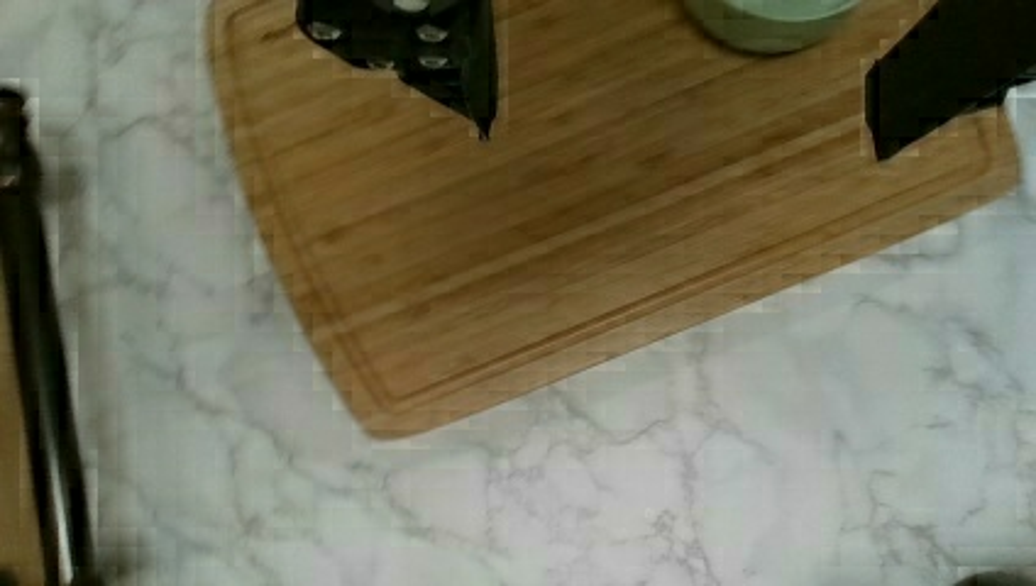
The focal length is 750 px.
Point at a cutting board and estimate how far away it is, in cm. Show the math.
Position in the image: (675, 184)
Edge pixels: (255, 218), (949, 218)
Size in the image = 949 − 255 = 694 px
Real size ≈ 39.4 cm
Distance = focal length × real size / size in the image = 750 × 39.4 / 694 = 42.6 cm
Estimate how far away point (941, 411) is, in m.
0.418
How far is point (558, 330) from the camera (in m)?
0.422
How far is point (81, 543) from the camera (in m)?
0.353
